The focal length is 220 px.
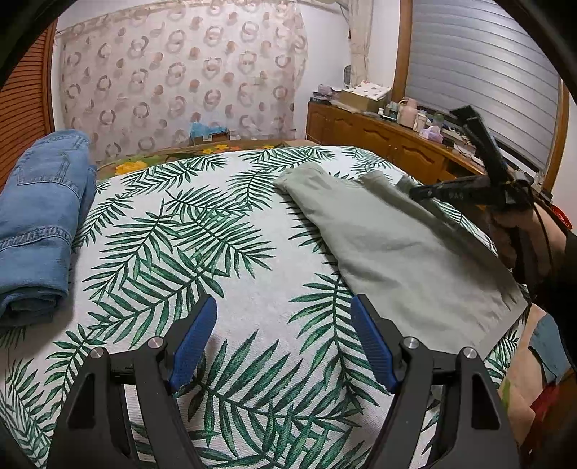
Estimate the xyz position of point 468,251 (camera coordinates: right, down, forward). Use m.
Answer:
(0.227, 0.011, 0.205)

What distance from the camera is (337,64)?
1808 millimetres

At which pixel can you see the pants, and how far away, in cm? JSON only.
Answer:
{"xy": [397, 245], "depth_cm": 20.3}

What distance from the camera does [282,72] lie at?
1.697m

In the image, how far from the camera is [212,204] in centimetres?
25.4

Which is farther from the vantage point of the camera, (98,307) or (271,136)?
(271,136)

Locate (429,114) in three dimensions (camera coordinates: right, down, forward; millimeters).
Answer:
(1206, -1064, 1323)

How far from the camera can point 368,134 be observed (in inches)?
59.78

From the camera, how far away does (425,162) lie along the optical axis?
3.824 feet

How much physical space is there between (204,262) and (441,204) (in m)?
0.377

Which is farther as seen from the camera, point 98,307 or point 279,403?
point 98,307

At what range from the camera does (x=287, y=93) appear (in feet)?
6.091

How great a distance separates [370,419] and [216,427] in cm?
8.9

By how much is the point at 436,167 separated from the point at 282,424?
1.508 meters

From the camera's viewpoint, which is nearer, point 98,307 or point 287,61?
point 98,307

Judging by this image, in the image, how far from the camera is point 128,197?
259 mm

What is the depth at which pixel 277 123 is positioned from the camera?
6.643ft

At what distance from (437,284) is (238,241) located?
0.196 m
